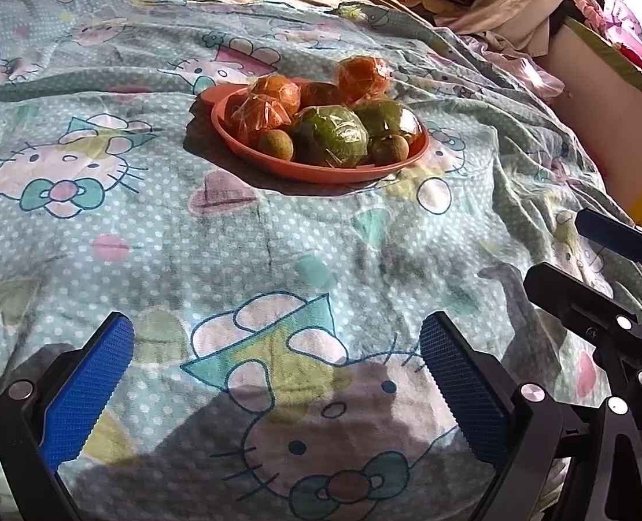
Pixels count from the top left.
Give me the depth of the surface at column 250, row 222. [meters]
Roughly 0.179 m from the viewpoint.
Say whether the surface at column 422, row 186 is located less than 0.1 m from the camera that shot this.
no
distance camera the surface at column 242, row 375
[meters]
Estimated at 0.138 m.
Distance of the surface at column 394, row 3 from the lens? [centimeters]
The depth is 62.5 cm.
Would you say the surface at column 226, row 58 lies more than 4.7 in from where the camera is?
yes
